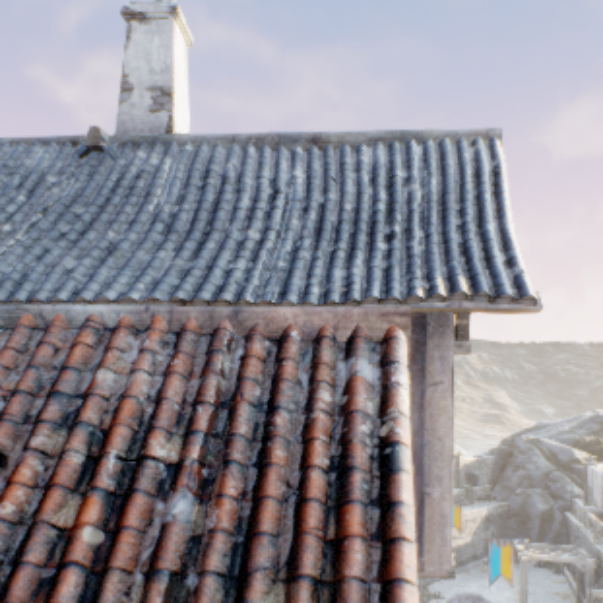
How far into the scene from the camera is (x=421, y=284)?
712 cm

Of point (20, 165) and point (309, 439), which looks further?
point (20, 165)

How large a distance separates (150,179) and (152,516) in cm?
720

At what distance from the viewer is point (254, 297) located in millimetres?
7037

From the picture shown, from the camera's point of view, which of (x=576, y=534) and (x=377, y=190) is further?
(x=576, y=534)

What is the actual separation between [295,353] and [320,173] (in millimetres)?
5933

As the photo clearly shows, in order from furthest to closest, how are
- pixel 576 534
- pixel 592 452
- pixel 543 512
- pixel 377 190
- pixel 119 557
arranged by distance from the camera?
pixel 592 452 > pixel 543 512 > pixel 576 534 > pixel 377 190 > pixel 119 557

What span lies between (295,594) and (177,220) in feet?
21.8

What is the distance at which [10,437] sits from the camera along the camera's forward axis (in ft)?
11.0

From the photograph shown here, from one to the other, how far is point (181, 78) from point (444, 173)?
4910 millimetres

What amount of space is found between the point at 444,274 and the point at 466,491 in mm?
38016

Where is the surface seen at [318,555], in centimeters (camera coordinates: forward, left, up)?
(270, -8, -116)

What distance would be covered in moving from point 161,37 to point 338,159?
12.3 ft

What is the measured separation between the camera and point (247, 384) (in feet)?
11.6

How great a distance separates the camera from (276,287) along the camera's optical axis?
720 cm

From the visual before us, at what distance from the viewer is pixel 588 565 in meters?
25.2

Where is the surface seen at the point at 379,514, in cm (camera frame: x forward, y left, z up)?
(288, -38, -103)

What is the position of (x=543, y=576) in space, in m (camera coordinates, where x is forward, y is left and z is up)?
(34.12, -14.17, -16.08)

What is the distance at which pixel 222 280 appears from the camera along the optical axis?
741 cm

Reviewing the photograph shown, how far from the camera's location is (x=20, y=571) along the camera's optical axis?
2716 millimetres

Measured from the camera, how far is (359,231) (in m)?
8.17

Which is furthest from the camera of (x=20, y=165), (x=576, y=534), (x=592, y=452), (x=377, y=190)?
(x=592, y=452)
